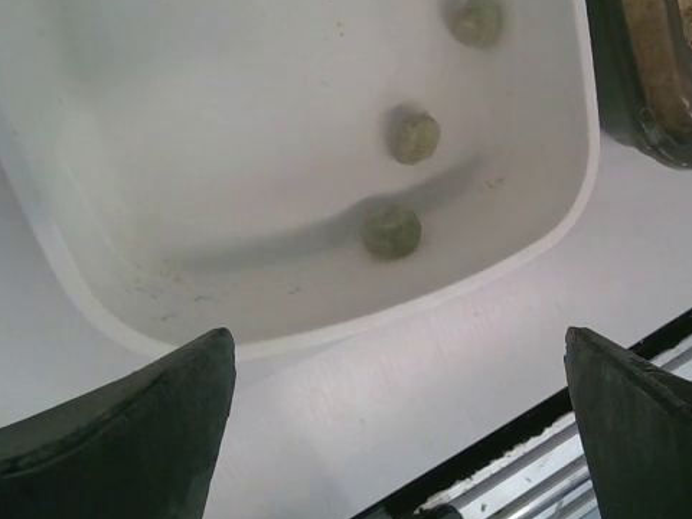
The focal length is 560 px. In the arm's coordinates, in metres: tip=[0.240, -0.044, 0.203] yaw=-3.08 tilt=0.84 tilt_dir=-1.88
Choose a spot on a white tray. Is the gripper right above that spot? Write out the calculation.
White tray: at (189, 87)
Going straight down, the gripper lands at: (280, 271)
Offset right in the picture ≈ -0.045 m
Offset up in the picture ≈ 0.100 m
Picture right, in the arm's axes = (cos(yaw), sin(yaw)) = (cos(-3.08), sin(-3.08)) = (-0.998, -0.062)
Picture up, in the arm's axes = (-sin(yaw), cos(yaw)) = (0.062, -0.998)
Move = offset right × picture right + offset up × picture up = -0.045 × (-0.998, -0.062) + 0.100 × (0.062, -0.998) = (0.051, -0.097) m
New position = tip + move = (0.240, -0.044) + (0.051, -0.097) = (0.291, -0.141) m
Distance to move = √(0.051² + (-0.097)²) = 0.110 m
Lined up (within 0.02 m)? 0.110 ≥ 0.02, so no
